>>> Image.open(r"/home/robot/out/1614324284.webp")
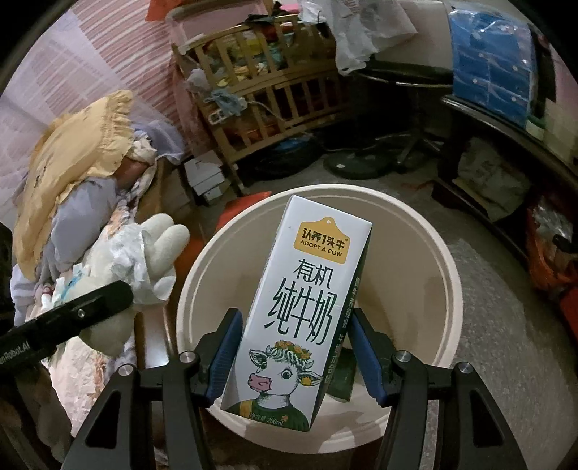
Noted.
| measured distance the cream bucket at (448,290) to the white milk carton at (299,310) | 13.3 centimetres |
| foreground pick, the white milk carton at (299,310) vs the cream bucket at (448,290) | the white milk carton |
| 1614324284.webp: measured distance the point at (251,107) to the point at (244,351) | 100.3 centimetres |
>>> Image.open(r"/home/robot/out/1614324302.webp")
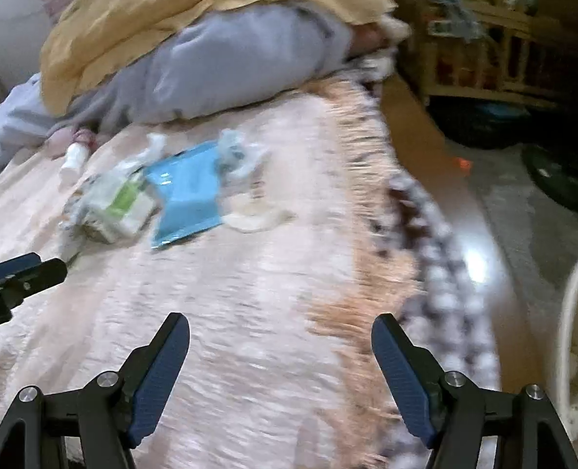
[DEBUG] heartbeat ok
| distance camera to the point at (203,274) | 23.7 centimetres |
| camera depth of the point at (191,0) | 30.6 centimetres |
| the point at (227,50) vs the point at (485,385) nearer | the point at (485,385) |
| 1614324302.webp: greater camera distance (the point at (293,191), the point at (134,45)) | the point at (134,45) |
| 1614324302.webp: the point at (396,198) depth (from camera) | 23.1 centimetres |
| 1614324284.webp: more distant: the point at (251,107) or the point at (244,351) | the point at (251,107) |
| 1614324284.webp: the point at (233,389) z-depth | 9.4 centimetres |
